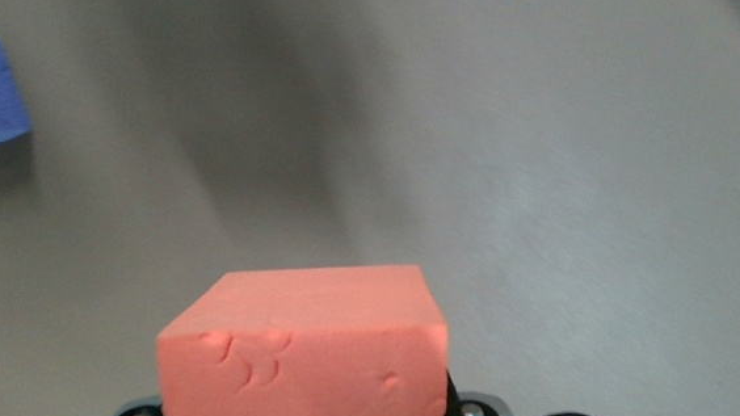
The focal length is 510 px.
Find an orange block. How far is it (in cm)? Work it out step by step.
Position in the image: (303, 377)
Opposite edges: (160, 377), (445, 377)
Apparent size = 445 - 160 = 285 px
True size ≈ 5.9 cm
Distance = focal length · true size / apparent size = 510 · 5.9 / 285 = 10.6 cm
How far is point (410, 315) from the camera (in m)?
0.110
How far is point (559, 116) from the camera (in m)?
0.268
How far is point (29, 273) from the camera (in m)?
0.310
